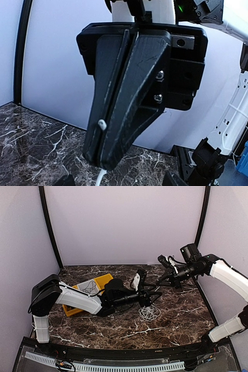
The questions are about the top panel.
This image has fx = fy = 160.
Question: Tell me the distance between the camera and the spot at pixel (202, 66). [millimeters] Digits only.
Answer: 105

Question: Straight-line distance, the spot at pixel (65, 60) to the spot at pixel (71, 77)? [millimeters] Digits only.
Answer: 72

Question: Distance of the spot at pixel (55, 79) from the lens? [millimeters] Digits only.
Answer: 605

Question: What's the distance from my viewpoint to the spot at pixel (65, 60)? [millimeters] Digits only.
Answer: 579

Question: Estimate the distance between the camera and the spot at pixel (71, 77). [millimeters] Digits only.
Answer: 591

Question: What's farther from the viewpoint: the spot at pixel (53, 117) or the spot at pixel (178, 76)?
Answer: spot at pixel (53, 117)

